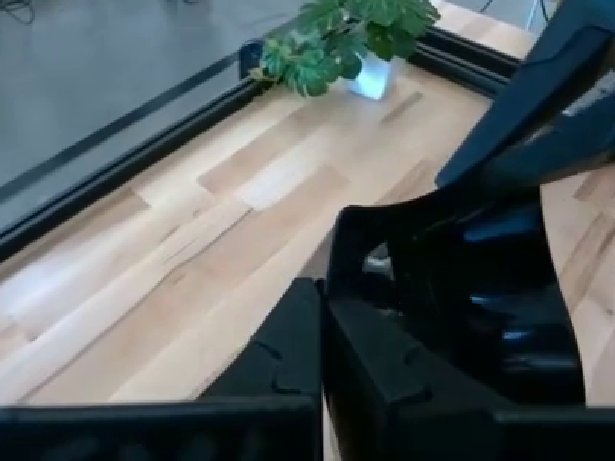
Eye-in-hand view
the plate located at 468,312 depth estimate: 160 millimetres
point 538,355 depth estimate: 157 millimetres
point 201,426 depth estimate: 35 millimetres
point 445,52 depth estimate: 666 millimetres
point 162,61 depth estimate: 2234 millimetres
